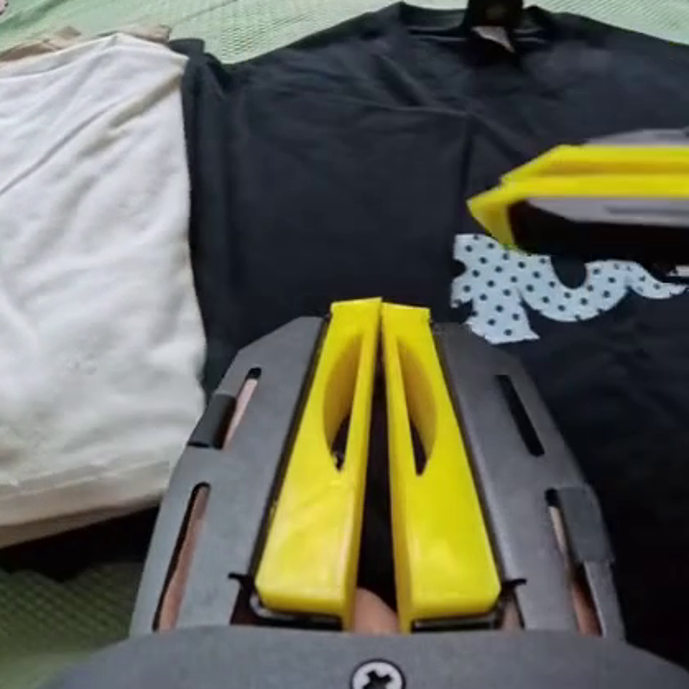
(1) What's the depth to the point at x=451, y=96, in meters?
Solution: 0.367 m
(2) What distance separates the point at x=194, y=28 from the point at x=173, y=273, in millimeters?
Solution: 399 mm
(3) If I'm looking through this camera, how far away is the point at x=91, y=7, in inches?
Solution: 22.4 in
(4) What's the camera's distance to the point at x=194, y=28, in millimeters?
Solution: 451 mm
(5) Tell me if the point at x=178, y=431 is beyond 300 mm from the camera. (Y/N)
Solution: N
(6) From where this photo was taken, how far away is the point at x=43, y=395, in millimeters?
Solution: 188 mm
